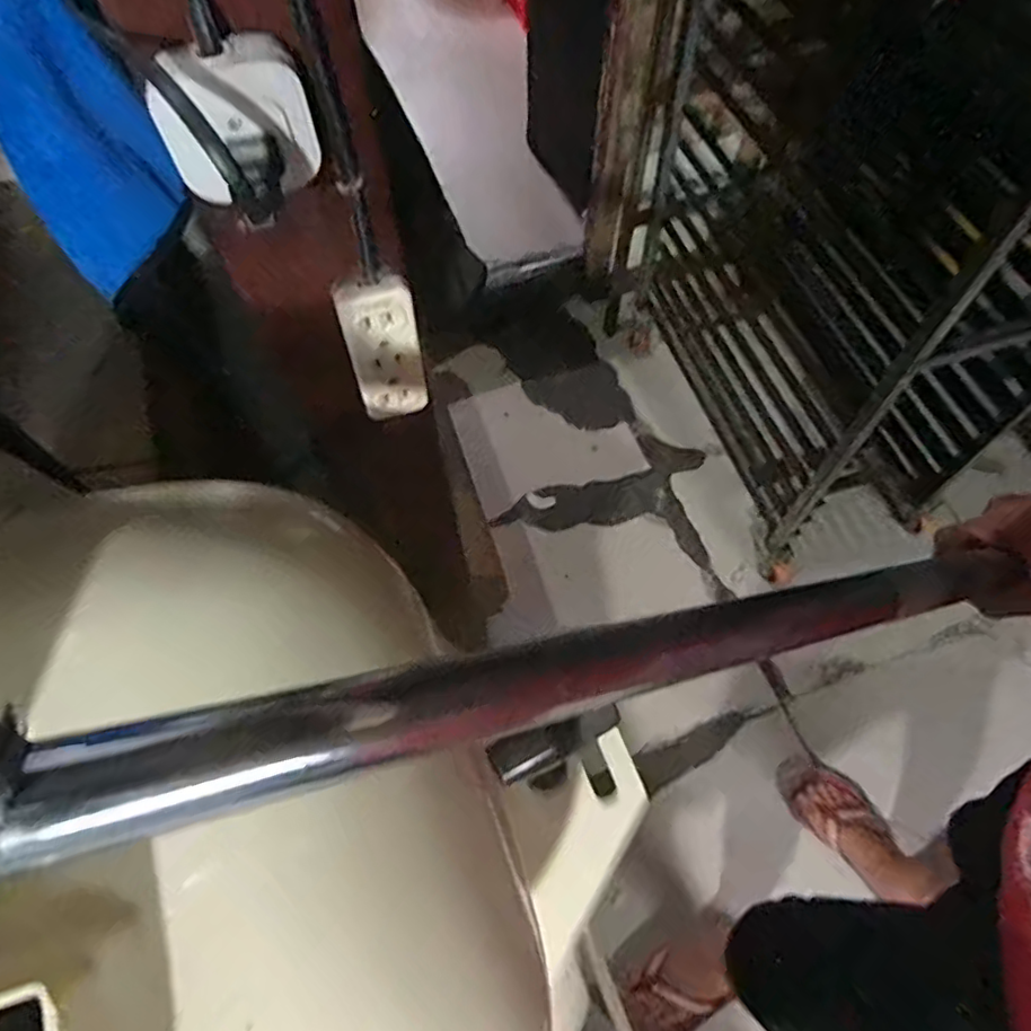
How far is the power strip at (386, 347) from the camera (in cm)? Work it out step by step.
Opposite edges: (363, 279), (395, 418)
Physical span ≈ 8.6 cm
Span in the image = √((395 − 363)² + (418 − 279)²) = 143 px
Focal length ≈ 670 px
Distance = focal length × physical span ÷ span in the image = 670 × 8.6 ÷ 143 = 40.3 cm
